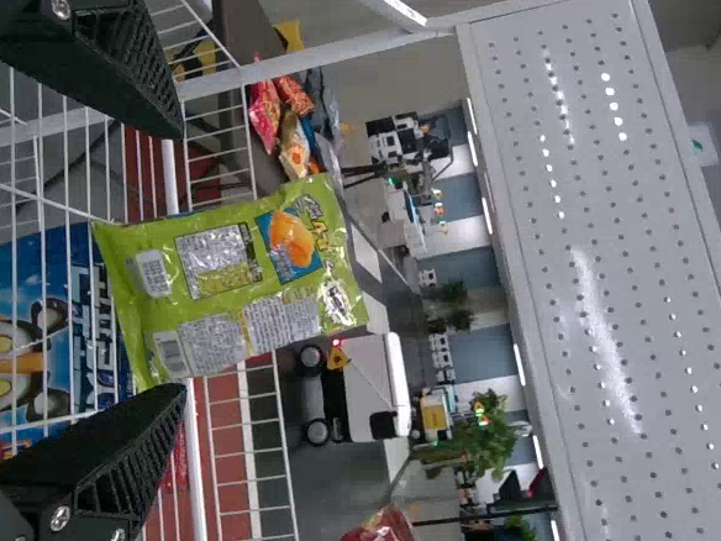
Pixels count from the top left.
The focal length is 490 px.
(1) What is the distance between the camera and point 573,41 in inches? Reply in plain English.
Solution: The camera sees point 573,41 at a depth of 18.8 inches.
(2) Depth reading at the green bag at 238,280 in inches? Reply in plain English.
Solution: The camera sees the green bag at 238,280 at a depth of 17.2 inches.
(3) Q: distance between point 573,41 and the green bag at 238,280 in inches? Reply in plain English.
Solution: Measured in 3D, the distance from point 573,41 to the green bag at 238,280 is 16.0 inches.
